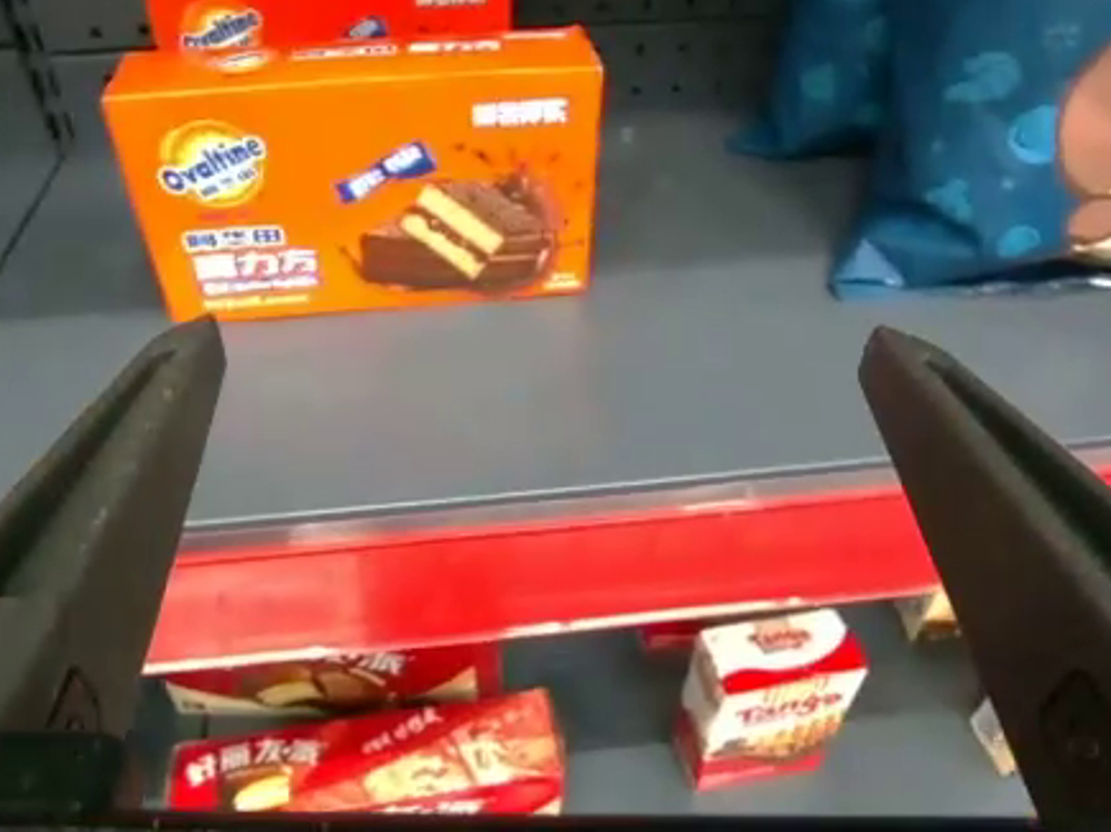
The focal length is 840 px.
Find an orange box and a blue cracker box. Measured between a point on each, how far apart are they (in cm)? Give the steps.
Orange box: at (358, 172), depth ≈ 32.6 cm
Blue cracker box: at (1096, 141), depth ≈ 31.7 cm
Offset in the image plane ≈ 28.5 cm
Depth offset = 32.6 - 31.7 = 0.9 cm
Total distance = sqrt(offset in the image plane^2 + depth offset^2) = sqrt(28.5^2 + 0.9^2) = 28.5 cm
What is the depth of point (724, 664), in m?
0.58
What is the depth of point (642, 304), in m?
0.37
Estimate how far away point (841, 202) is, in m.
0.43
